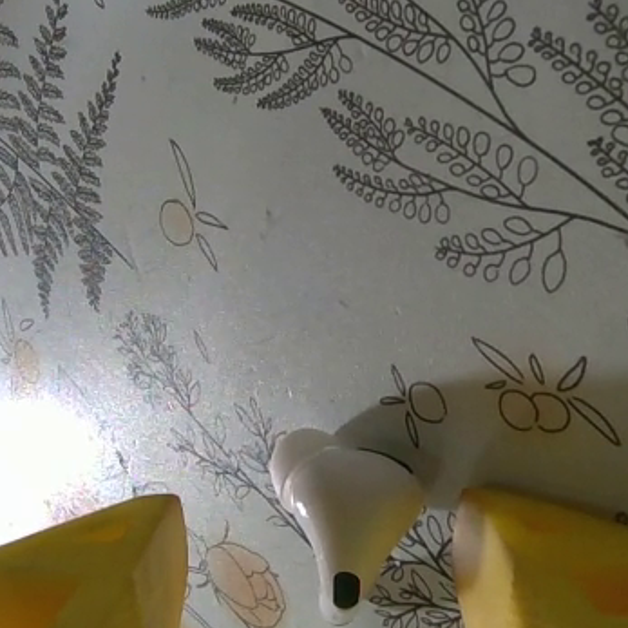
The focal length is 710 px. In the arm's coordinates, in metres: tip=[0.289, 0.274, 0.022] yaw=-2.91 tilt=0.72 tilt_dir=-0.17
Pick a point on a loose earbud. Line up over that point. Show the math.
Loose earbud: at (350, 496)
Spot straight below the gripper: (325, 525)
Error right in the image ≈ 0.003 m
Error up in the image ≈ 0.004 m
Image right, in the arm's axes = (cos(yaw), sin(yaw)) = (cos(-2.91), sin(-2.91)) = (-0.973, -0.230)
Image up, in the arm's axes = (-sin(yaw), cos(yaw)) = (0.230, -0.973)
Move = error right · image right + error up · image up = 0.003 · (-0.973, -0.230) + 0.004 · (0.230, -0.973) = (-0.002, -0.005) m
Goal = tip + move = (0.289, 0.274) + (-0.002, -0.005) = (0.287, 0.269) m
Length of the move = √((-0.002)² + (-0.005)²) = 0.005 m
Lined up to begin with (within 0.02 m)? 0.005 < 0.02, so yes
